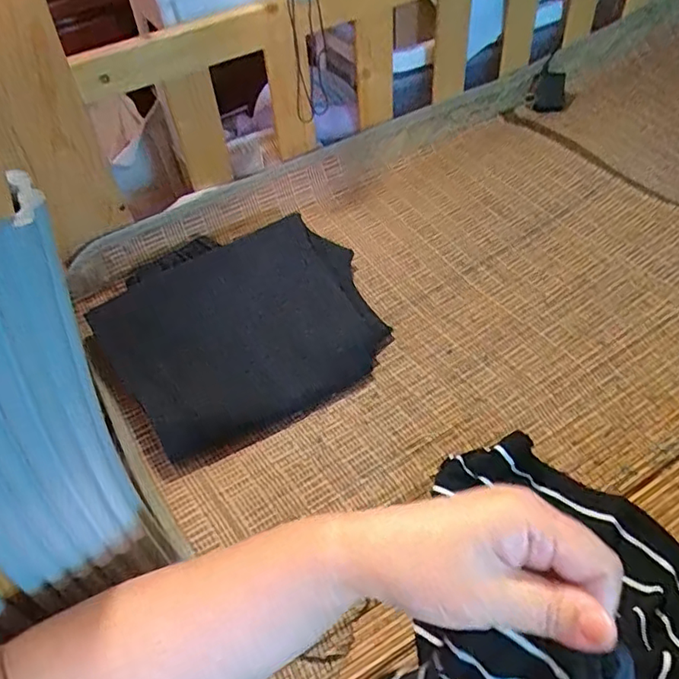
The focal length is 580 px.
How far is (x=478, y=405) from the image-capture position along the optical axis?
24.01 inches

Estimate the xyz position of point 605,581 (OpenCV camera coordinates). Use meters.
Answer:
(0.107, 0.097, 0.231)

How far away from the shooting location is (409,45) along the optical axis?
832 millimetres

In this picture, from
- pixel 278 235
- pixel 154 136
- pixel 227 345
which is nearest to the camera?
pixel 227 345

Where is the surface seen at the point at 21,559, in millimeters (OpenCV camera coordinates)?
(-163, 113, 295)

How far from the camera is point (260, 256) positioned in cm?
69.7

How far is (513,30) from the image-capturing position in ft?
2.93

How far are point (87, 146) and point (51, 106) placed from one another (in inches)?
2.59

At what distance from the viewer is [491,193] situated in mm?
828

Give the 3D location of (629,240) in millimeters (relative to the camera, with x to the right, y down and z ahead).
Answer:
(373, -128, 739)

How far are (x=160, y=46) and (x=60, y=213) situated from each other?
23.5cm

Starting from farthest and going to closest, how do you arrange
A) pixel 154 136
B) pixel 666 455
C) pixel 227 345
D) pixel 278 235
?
1. pixel 154 136
2. pixel 278 235
3. pixel 227 345
4. pixel 666 455

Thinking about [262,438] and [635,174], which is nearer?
[262,438]

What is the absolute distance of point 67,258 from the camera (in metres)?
0.68

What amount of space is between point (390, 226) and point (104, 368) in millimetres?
421

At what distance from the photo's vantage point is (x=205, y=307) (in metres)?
0.66

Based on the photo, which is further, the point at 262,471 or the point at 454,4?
the point at 454,4

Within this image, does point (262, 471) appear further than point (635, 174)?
No

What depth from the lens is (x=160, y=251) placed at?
754 mm

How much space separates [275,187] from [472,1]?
39.6 cm

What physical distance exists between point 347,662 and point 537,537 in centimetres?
29.2

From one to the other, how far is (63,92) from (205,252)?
0.740ft

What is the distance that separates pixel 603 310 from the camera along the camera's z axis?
2.216ft
